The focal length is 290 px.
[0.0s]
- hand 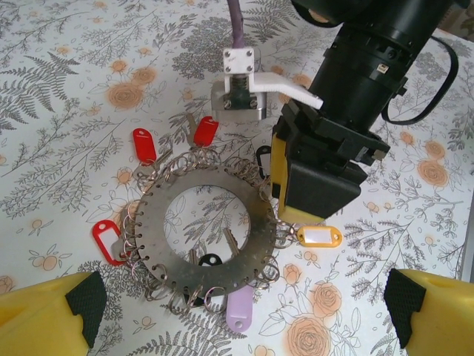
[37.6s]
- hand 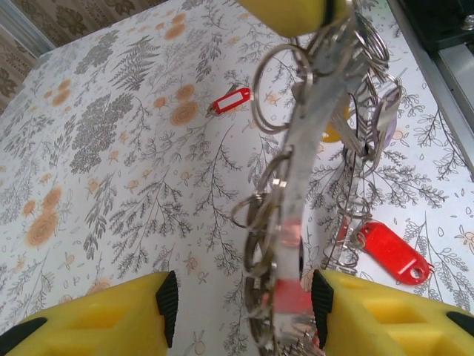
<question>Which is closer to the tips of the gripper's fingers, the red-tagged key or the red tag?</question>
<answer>the red-tagged key</answer>
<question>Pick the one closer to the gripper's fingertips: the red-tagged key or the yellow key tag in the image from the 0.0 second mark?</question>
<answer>the yellow key tag</answer>
